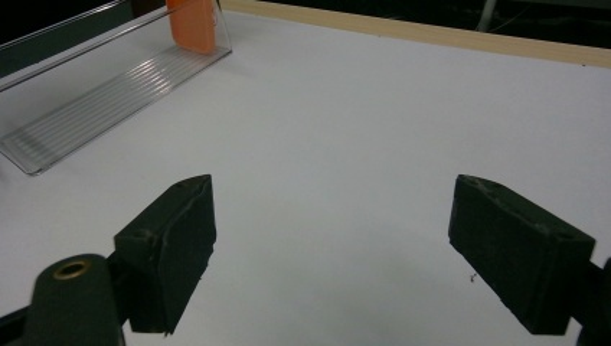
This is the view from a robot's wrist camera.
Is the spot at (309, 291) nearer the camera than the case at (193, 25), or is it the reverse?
the spot at (309, 291)

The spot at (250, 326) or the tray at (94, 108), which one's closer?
the spot at (250, 326)

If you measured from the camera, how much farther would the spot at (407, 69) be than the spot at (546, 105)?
roughly 6.1 cm

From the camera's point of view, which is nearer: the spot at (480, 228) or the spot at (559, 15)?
the spot at (480, 228)

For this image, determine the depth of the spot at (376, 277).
roughly 17.6 cm

